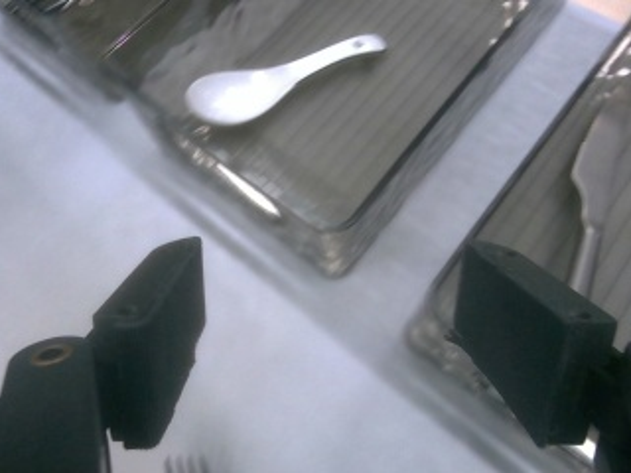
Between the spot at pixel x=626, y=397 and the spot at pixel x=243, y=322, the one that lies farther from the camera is the spot at pixel x=243, y=322.
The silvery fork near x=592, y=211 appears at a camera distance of 24 centimeters.
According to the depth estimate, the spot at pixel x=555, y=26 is 30 centimeters from the camera.
